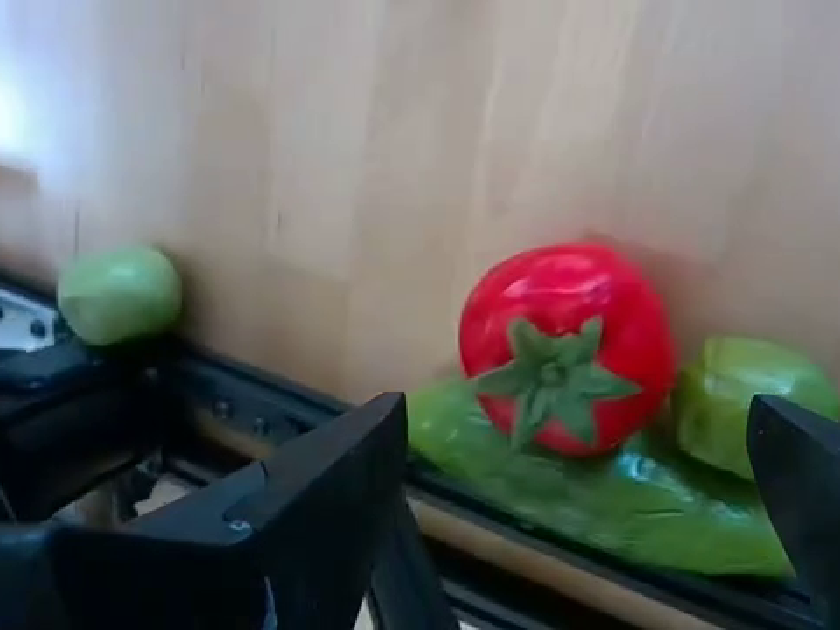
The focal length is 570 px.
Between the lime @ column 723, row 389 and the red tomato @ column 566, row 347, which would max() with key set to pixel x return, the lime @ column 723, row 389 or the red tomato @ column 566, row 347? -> The lime
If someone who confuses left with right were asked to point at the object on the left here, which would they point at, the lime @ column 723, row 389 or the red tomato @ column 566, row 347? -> The lime
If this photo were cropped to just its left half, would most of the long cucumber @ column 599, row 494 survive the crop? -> No
